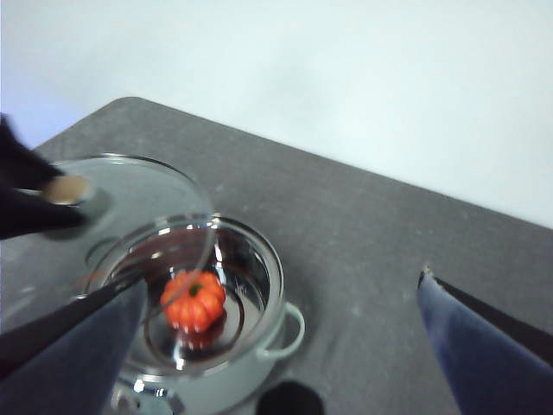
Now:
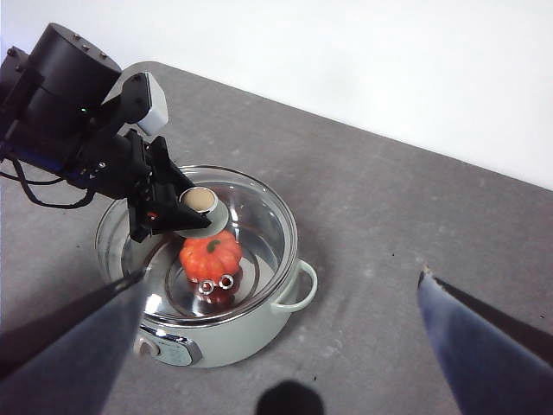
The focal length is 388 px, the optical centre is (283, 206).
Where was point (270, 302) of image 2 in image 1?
[257, 348]
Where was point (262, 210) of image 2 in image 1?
[247, 251]
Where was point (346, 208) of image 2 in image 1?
[331, 244]
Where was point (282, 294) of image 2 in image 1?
[269, 338]
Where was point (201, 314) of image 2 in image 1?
[183, 362]
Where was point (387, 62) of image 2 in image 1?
[368, 100]
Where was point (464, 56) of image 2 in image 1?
[442, 95]
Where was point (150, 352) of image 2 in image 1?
[129, 406]
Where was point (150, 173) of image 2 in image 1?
moved
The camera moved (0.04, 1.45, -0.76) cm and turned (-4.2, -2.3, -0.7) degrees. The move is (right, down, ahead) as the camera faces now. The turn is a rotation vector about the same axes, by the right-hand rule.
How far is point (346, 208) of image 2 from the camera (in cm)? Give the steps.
Same point in image 1: (331, 244)
Lens distortion: small
Corrected for the turn = (331, 244) rotated by (4.2, 2.3, 0.7) degrees = (346, 216)
Parallax in y = 216 - 208 = 8 px, too small to triangulate
Estimated depth ≈ 70.7 cm
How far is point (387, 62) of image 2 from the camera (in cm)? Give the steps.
Same point in image 1: (368, 100)
Lens distortion: small
Corrected for the turn = (368, 100) rotated by (4.2, 2.3, 0.7) degrees = (388, 69)
Parallax in y = 69 - 62 = 7 px, too small to triangulate
Estimated depth ≈ 74.3 cm
